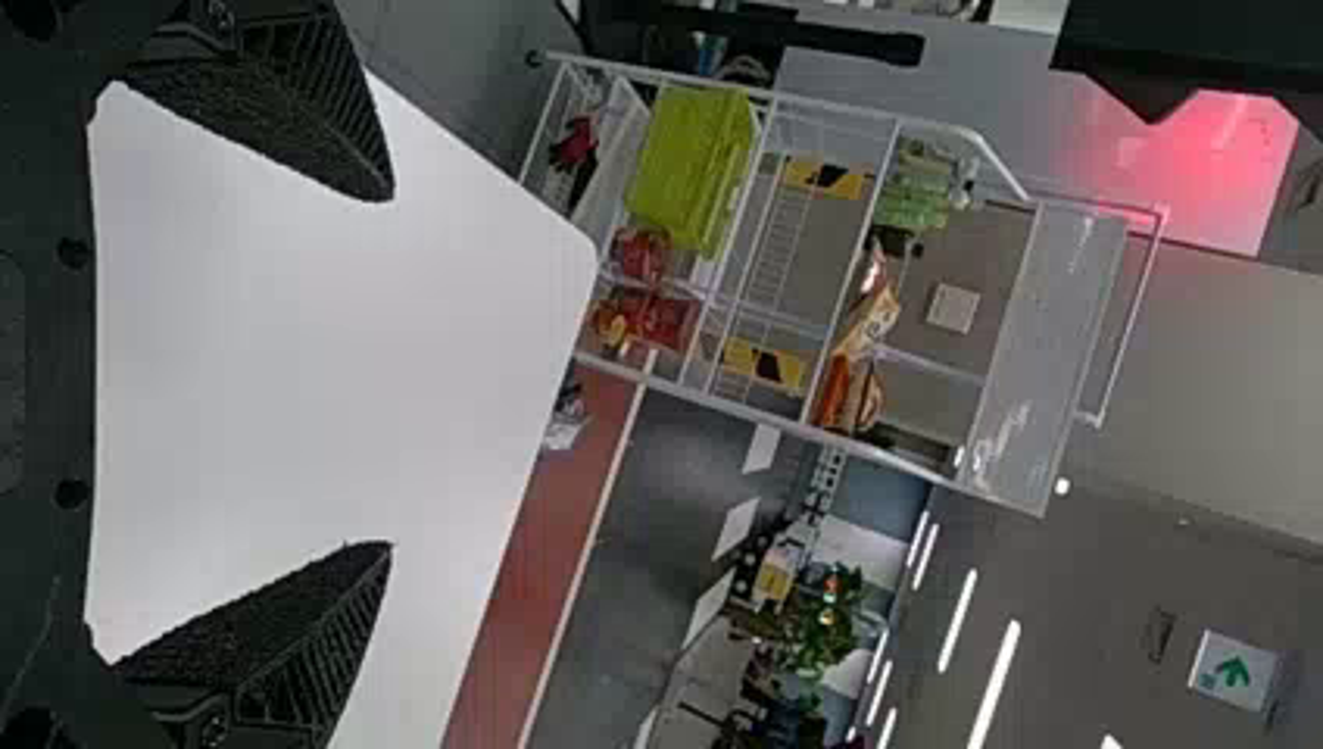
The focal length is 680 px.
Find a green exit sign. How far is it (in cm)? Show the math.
Location: (1230, 669)
Opposite edges: (1226, 700), (1244, 644)
Span in the image = √((1244 − 1226)² + (700 − 644)²) = 59 px
Actual span ≈ 22.0 cm
Distance from the camera = focal length × actual span ÷ span in the image = 680 × 22.0 ÷ 59 = 253.6 cm
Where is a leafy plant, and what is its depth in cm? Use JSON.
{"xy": [825, 635], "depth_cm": 895.1}
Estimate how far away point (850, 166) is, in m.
2.047
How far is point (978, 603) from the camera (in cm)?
728.5
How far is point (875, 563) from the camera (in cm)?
1000.6
